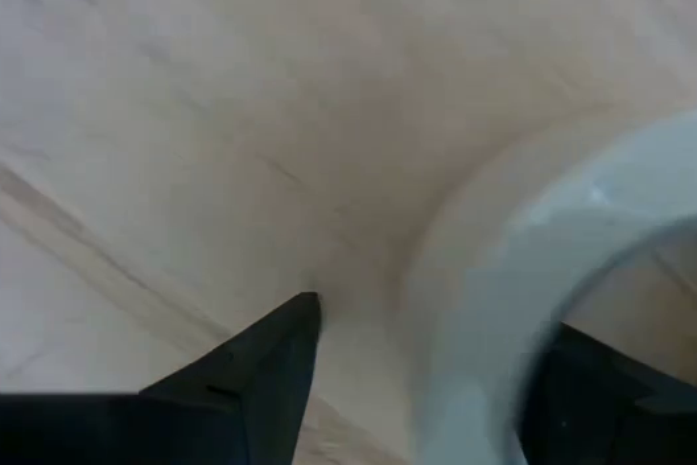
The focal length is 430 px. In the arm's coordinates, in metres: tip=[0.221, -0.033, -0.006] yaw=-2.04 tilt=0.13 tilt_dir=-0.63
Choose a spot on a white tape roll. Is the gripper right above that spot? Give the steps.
White tape roll: pixel (559, 272)
Spot straight below the gripper: (402, 303)
Gap right in the picture ≈ 0.024 m
Gap up in the picture ≈ 0.019 m
Picture right, in the arm's axes = (cos(yaw), sin(yaw)) = (cos(-2.04), sin(-2.04)) = (-0.452, -0.892)
Picture up, in the arm's axes = (-sin(yaw), cos(yaw)) = (0.892, -0.452)
Move = gap right * picture right + gap up * picture up = 0.024 * (-0.452, -0.892) + 0.019 * (0.892, -0.452) = (0.006, -0.030) m
Target = tip + move = (0.221, -0.033) + (0.006, -0.030) = (0.227, -0.063) m
Length of the move = sqrt(0.006^2 + (-0.030)^2) = 0.031 m
Lined up (within 0.02 m)? 0.031 >= 0.02, so no
